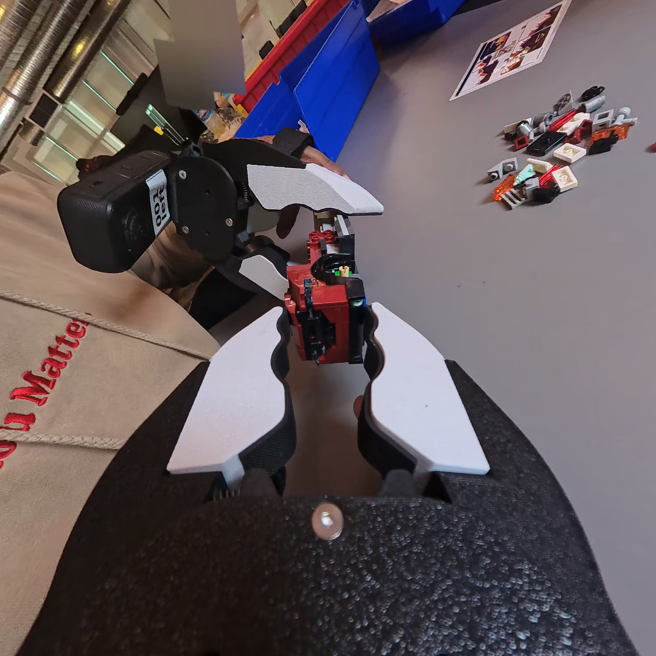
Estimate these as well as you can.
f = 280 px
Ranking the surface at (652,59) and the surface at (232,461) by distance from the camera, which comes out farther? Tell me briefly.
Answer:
The surface at (652,59) is deeper.
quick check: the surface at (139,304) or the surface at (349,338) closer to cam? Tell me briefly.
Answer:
Closer: the surface at (349,338)
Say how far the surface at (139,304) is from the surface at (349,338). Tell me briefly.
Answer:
My estimate is 24.6cm.
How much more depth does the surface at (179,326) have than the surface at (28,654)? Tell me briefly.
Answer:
About 25.3cm.
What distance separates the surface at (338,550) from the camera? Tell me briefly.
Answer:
Depth: 4.6cm.
